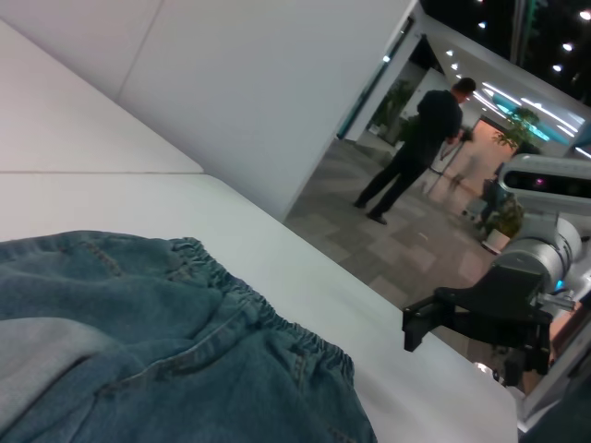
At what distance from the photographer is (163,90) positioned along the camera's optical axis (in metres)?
1.009

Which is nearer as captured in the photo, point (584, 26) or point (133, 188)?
point (133, 188)

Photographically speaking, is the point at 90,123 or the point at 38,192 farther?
the point at 90,123

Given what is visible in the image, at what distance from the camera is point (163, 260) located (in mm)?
535

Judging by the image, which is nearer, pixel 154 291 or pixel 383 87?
pixel 154 291

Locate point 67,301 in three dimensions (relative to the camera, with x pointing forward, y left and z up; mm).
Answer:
(408, 159, -55)

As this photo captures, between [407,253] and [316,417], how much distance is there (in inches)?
133.06

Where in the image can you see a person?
(416, 149)

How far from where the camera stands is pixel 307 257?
82.0 centimetres

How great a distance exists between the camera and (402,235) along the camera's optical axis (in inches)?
162.02

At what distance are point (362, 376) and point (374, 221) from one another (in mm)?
3507

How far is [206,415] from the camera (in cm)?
39.4

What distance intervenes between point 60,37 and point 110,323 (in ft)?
2.690

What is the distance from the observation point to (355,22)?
0.903m

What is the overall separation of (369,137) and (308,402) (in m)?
5.475

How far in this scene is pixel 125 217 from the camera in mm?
614

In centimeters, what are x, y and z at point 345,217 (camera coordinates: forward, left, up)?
(370.8, -37.3, 4.7)

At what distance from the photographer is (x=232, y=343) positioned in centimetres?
47.6

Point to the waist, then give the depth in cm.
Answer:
(250, 305), 53.1 cm
